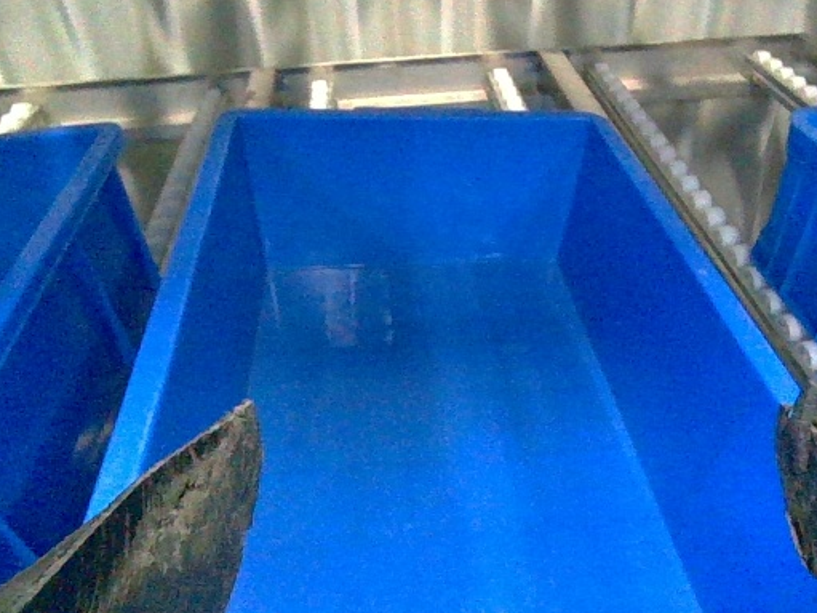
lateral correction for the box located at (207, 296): left
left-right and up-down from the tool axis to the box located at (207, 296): 18.1 cm to the left / 15.3 cm down
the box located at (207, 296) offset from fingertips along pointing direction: 29.4 cm
